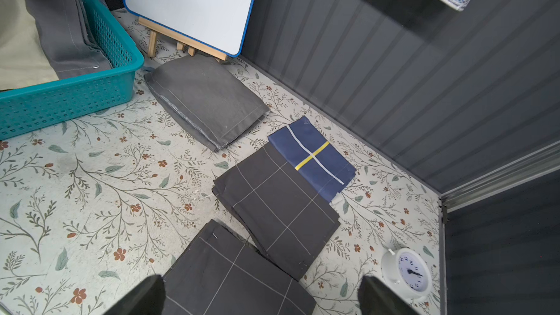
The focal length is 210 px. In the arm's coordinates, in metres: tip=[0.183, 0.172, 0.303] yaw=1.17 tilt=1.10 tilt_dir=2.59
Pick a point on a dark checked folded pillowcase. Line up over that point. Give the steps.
Dark checked folded pillowcase: pixel (233, 295)
Going straight down, the gripper lands at: (214, 313)
Offset right in the picture ~ 0.027 m
Offset up in the picture ~ 0.023 m
Picture right, in the arm's axes = (cos(yaw), sin(yaw)) = (cos(1.17), sin(1.17)) = (0.390, 0.921)
Picture up, in the arm's axes = (-sin(yaw), cos(yaw)) = (-0.921, 0.390)
Move = offset right * picture right + offset up * picture up = 0.027 * (0.390, 0.921) + 0.023 * (-0.921, 0.390) = (-0.011, 0.034) m
Target = tip + move = (0.183, 0.172) + (-0.011, 0.034) = (0.172, 0.206) m
Length of the move = sqrt((-0.011)**2 + 0.034**2) = 0.036 m
Lined up to begin with (within 0.02 m)? 0.036 >= 0.02, so no
